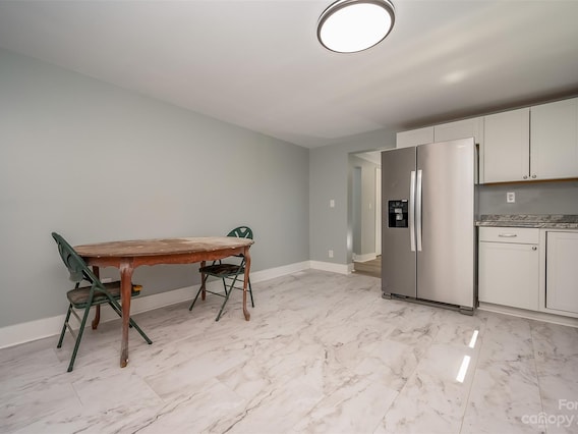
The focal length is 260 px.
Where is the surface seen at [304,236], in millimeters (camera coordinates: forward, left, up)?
(4877, -293, -367)

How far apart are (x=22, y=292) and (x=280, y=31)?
111 inches

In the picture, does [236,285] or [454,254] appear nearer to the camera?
[454,254]

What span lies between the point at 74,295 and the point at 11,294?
68cm

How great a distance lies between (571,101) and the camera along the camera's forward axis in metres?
2.48

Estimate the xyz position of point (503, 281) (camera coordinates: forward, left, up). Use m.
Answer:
(2.69, -2.18, -0.66)

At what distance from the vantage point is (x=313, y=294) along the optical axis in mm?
3354

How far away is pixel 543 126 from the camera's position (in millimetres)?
2607

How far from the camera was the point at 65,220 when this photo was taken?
7.37 ft

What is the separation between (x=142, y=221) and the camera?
2.72 meters

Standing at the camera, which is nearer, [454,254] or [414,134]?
[454,254]

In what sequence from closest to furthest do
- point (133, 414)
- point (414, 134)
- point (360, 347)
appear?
point (133, 414)
point (360, 347)
point (414, 134)

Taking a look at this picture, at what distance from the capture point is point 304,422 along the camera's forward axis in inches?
51.1

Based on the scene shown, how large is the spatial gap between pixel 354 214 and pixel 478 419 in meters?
4.50

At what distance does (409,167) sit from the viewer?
299cm

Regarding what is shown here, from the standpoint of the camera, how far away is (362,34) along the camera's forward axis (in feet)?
5.39

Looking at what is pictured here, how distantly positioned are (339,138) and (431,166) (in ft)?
5.92

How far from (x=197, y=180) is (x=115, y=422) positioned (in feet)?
8.05

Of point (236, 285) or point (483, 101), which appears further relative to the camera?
point (236, 285)

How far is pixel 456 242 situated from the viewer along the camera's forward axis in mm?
2752

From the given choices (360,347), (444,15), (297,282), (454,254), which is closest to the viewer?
(444,15)

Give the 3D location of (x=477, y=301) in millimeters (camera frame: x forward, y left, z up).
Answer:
(2878, -2062, -915)

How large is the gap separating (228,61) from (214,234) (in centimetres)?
203
